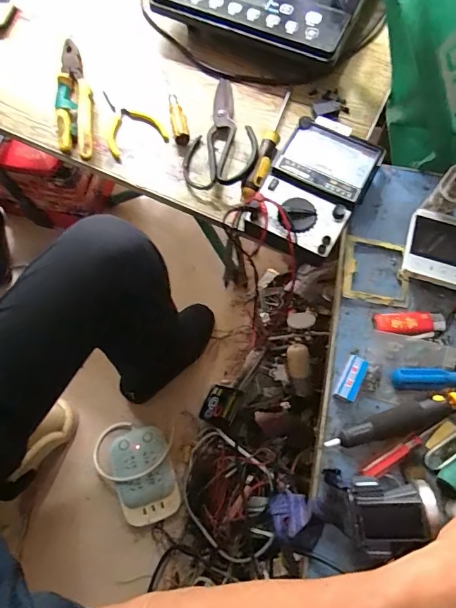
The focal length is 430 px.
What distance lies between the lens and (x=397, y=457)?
462mm

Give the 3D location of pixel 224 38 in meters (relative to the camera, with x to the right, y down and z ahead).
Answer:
(-0.005, -0.379, 0.619)

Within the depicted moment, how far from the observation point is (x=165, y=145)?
59.4 cm

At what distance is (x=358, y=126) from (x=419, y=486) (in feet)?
1.52

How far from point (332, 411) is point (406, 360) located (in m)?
0.10

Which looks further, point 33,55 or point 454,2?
point 33,55

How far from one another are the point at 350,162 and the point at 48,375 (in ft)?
1.47

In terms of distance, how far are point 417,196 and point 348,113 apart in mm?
155

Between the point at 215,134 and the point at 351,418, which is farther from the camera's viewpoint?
the point at 215,134

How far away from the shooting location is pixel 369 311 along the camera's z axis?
1.715 feet

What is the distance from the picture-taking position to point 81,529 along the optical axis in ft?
2.81

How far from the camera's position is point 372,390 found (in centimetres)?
49.3

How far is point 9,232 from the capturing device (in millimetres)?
1076

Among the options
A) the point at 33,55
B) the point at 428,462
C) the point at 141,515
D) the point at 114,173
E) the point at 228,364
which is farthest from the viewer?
the point at 33,55

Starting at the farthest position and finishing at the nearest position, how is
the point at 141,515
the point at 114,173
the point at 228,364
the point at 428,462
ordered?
the point at 228,364
the point at 141,515
the point at 114,173
the point at 428,462

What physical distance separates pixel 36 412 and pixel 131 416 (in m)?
0.48

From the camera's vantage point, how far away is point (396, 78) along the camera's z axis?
0.60 meters

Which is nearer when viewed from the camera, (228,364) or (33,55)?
(228,364)

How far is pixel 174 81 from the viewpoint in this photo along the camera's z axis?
63.3 cm

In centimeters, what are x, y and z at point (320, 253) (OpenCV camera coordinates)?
(10.7, -5.9, 49.9)

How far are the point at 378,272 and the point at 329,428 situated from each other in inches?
8.03

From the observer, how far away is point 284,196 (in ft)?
1.71

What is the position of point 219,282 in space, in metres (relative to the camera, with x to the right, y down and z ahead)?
(-0.020, -0.052, 1.038)
